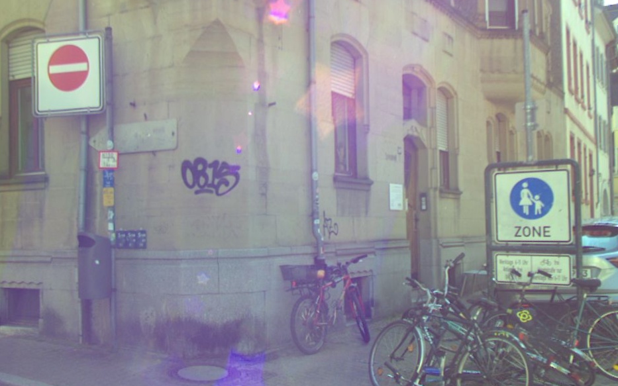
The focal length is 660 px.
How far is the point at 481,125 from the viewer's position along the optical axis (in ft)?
48.7

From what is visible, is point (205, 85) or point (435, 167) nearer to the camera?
point (205, 85)

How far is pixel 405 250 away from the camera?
35.3 ft

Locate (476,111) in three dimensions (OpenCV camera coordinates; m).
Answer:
(3.44, -1.64, 14.53)

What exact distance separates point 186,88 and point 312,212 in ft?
7.56

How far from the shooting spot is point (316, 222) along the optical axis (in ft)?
27.3

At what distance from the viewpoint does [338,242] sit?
896cm

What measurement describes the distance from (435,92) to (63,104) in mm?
7262

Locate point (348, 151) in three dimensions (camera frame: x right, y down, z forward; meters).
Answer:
(0.56, -0.60, 10.02)

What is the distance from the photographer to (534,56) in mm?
15543

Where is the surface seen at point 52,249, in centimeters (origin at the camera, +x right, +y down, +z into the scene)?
(-309, 66, 762)

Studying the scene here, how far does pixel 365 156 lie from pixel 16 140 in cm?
492

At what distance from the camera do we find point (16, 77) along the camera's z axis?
8.23 metres

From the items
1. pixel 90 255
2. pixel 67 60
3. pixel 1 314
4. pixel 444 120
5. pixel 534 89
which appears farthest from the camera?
pixel 534 89

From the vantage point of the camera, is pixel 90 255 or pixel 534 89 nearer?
pixel 90 255

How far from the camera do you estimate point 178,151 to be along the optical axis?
7.06 metres

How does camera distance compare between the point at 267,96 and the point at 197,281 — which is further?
the point at 267,96

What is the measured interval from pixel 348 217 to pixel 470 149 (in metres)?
5.66

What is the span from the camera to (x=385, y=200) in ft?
33.9

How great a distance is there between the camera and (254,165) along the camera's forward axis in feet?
24.1

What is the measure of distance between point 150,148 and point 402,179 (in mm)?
4969

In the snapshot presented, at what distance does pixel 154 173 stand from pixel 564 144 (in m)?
18.0

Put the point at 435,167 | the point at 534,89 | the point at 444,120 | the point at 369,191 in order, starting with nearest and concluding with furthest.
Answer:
the point at 369,191 < the point at 435,167 < the point at 444,120 < the point at 534,89
